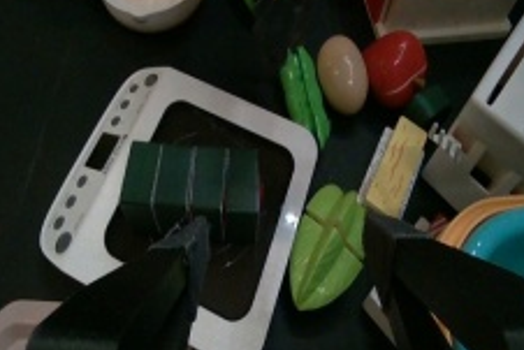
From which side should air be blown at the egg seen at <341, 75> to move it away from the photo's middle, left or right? left
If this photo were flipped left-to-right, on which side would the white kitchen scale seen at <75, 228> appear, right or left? right
